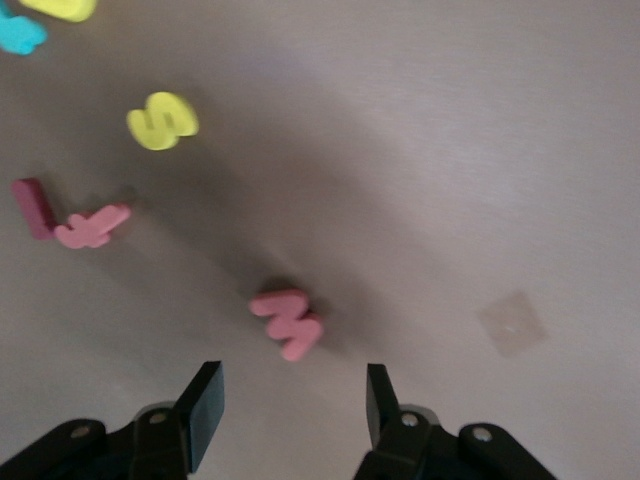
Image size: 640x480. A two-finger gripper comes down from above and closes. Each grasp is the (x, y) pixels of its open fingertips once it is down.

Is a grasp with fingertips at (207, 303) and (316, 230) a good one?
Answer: No

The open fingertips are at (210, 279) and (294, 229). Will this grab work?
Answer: No

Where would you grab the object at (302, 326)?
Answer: [[251, 338], [334, 294]]

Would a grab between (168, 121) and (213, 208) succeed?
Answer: No

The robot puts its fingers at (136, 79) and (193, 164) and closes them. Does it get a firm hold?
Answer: Yes

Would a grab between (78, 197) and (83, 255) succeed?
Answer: Yes

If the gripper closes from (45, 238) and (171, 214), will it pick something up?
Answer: No

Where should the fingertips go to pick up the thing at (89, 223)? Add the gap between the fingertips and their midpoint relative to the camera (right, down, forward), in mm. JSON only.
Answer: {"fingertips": [[83, 186], [112, 265]], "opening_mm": 39, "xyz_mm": [-106, -7, 181]}

